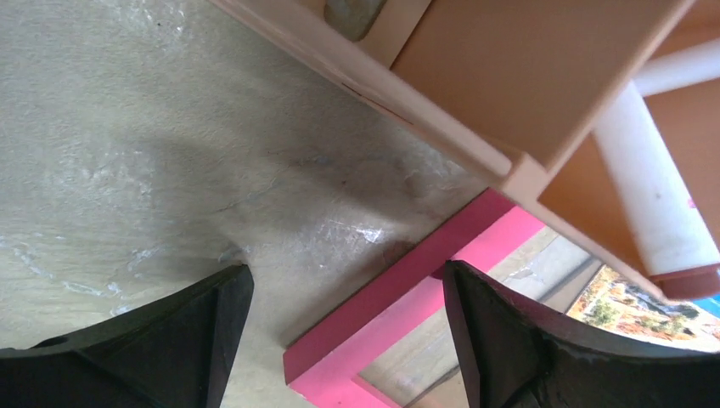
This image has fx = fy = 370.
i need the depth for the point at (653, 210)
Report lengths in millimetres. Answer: about 82 mm
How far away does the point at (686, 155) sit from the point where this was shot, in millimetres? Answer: about 97 mm
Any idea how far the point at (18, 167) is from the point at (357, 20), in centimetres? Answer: about 11.8 cm
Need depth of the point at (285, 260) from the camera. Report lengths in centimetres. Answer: about 15.4 cm
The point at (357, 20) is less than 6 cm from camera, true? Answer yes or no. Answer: no
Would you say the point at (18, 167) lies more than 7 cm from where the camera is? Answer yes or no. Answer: yes
